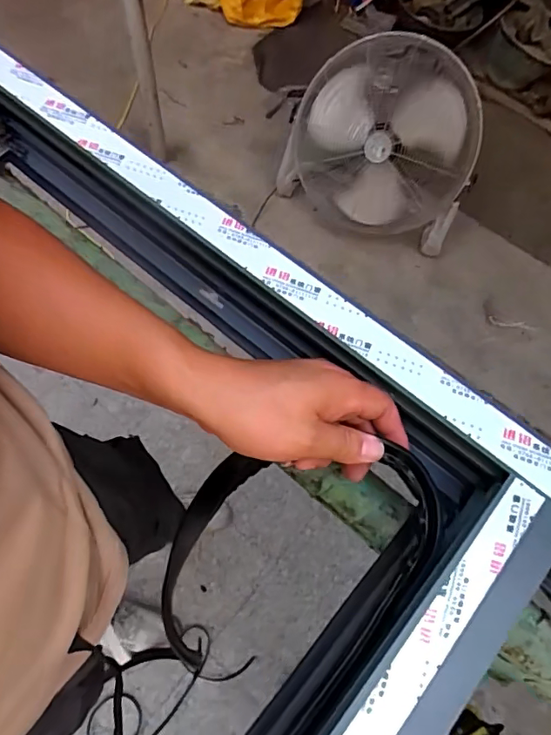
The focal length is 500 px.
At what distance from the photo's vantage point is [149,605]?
1253 mm

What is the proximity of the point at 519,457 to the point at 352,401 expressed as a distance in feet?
0.399

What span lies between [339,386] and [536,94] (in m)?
2.189

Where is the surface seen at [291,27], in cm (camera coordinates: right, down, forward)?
(4.8, -129.8, 202.2)

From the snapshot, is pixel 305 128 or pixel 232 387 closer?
pixel 232 387

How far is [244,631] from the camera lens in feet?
4.188

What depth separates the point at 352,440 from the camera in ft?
1.165

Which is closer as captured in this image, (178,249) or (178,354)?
(178,354)

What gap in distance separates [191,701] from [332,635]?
111.2 centimetres

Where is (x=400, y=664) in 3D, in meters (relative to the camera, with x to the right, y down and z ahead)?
(0.073, 0.178, 0.291)

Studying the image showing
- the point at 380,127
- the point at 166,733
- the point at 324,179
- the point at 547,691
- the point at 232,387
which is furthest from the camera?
the point at 324,179

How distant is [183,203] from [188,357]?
0.518 feet

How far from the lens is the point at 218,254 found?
414mm

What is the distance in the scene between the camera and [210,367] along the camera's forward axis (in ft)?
1.096

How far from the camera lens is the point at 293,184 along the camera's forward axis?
5.723 feet

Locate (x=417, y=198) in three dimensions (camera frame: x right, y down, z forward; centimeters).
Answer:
(43.8, -52.1, 164.2)

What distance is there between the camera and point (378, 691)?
0.932ft

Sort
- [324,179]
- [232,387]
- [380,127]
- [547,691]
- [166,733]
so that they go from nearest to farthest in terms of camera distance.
[232,387] < [547,691] < [166,733] < [380,127] < [324,179]

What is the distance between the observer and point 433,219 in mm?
1658

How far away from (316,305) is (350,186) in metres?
1.409

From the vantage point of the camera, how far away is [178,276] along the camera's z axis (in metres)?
0.495

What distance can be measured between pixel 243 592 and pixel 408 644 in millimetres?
1110

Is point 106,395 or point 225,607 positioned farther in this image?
point 106,395
